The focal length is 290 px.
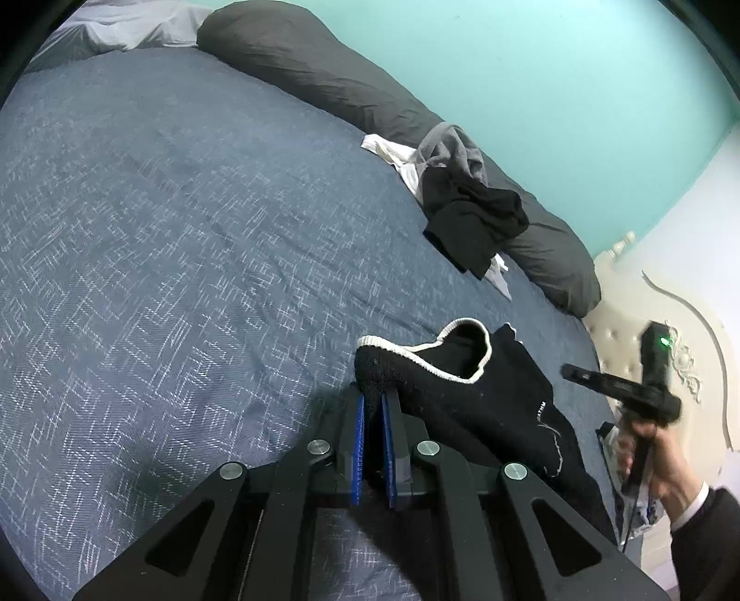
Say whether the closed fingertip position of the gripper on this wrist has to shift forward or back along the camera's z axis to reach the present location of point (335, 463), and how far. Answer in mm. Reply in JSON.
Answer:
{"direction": "back", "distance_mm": 56}

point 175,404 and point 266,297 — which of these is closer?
point 175,404

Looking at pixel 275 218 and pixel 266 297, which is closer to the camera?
pixel 266 297

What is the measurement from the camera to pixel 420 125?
656 millimetres

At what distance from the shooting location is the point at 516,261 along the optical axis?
915mm

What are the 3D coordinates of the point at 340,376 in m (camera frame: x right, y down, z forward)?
(-0.023, 0.045, 0.214)

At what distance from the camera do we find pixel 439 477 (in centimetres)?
6.5

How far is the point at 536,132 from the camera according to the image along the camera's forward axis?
800 mm

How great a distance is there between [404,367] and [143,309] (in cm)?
15.9

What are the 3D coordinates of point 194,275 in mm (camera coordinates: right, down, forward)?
(-125, -29, 174)

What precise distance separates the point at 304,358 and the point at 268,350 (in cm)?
2.8

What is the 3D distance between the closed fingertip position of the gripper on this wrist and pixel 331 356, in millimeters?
92

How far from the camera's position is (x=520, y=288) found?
0.779m

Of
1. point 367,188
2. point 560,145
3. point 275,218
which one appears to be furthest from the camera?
point 560,145

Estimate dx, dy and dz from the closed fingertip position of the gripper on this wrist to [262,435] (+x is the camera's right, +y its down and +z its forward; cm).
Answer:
(-6.4, 3.6, 2.1)

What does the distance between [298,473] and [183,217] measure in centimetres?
22.4

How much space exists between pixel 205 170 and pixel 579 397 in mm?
953

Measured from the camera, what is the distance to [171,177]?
0.206 metres

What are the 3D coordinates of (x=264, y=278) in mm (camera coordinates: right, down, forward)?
(-84, -31, 217)

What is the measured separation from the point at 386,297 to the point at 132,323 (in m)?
0.246

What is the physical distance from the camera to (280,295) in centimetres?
21.8

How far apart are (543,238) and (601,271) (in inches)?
23.90

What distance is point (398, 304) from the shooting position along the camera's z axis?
1.049 feet

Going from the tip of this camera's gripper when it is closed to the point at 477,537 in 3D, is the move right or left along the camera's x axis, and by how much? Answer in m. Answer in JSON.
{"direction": "right", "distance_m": 0.023}

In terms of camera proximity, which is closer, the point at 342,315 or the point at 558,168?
the point at 342,315

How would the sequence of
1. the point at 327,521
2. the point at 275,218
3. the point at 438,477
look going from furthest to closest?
the point at 275,218, the point at 327,521, the point at 438,477

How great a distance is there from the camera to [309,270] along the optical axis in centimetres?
25.8
